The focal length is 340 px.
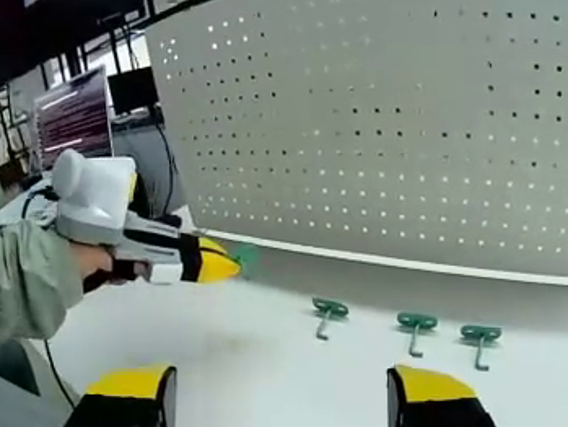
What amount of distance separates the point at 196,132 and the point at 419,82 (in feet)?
1.084

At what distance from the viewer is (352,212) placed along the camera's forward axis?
435mm

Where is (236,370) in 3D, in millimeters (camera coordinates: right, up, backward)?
(-47, -161, -324)

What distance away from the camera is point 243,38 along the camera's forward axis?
1.279ft

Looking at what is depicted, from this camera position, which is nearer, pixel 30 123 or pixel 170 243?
pixel 170 243

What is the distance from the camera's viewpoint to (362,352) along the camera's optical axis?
321 millimetres

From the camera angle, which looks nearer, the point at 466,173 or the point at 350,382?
the point at 350,382

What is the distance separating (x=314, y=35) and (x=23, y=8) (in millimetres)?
699

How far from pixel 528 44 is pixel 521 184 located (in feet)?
0.490

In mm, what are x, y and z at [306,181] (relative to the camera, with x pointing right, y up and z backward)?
(30, 41, -447)

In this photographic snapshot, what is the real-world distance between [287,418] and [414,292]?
0.210m

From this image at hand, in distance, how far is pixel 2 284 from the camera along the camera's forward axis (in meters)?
0.194

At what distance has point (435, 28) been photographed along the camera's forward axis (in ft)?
0.929

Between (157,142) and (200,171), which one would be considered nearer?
(200,171)

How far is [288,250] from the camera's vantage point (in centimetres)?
51.4

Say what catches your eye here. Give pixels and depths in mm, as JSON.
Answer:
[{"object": "white pegboard", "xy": [435, 118], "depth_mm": 329}]

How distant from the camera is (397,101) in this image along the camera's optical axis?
34.1cm

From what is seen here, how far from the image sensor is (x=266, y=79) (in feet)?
1.325
